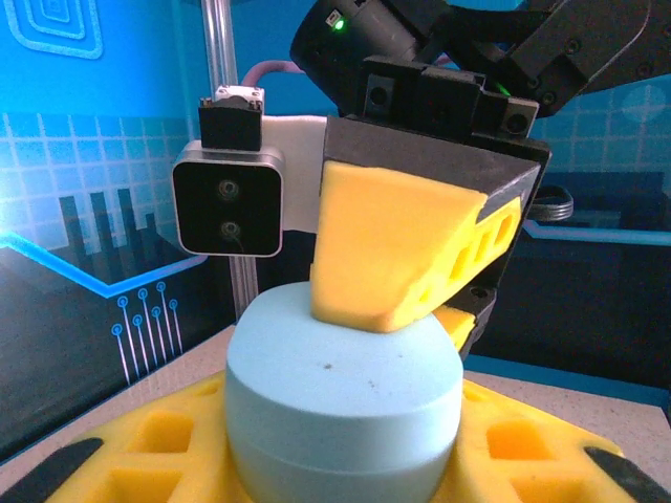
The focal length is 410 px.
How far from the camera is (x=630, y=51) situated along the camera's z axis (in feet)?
0.567

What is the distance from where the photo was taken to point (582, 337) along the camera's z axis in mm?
598

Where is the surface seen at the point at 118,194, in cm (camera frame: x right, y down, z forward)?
(-32.6, -8.5, 61.2)

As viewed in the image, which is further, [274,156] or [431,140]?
[274,156]

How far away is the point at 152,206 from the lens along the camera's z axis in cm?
66.5

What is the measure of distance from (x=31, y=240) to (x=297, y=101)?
0.452 metres

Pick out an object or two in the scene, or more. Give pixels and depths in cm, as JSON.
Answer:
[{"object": "case", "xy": [343, 409], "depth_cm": 5.2}]

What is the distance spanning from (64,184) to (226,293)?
0.371m

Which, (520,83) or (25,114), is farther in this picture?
(25,114)

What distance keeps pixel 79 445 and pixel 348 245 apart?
0.172 ft

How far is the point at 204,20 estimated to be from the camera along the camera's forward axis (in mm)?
715

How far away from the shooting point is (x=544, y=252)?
59.4 centimetres

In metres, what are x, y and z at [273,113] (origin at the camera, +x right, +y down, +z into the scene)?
(-0.113, -0.250, 0.741)

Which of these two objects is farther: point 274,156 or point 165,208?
point 165,208

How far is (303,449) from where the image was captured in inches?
2.07

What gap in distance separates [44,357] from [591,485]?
64.6 centimetres

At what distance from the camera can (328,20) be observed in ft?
0.629

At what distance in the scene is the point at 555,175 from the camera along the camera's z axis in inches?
22.26
